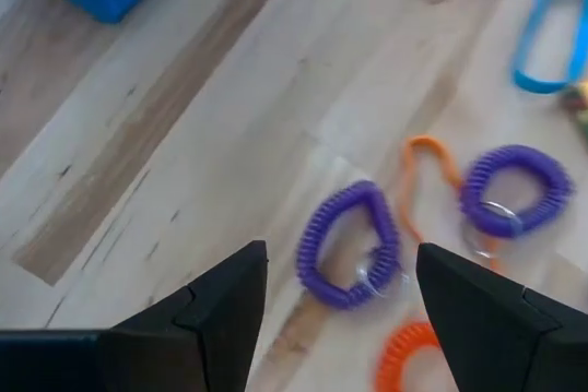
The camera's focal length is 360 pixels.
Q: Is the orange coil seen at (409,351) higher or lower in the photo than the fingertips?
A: Lower
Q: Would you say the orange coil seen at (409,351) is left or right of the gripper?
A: Right
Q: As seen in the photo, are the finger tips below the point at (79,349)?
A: No
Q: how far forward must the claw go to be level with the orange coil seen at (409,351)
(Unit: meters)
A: Around 0.024 meters
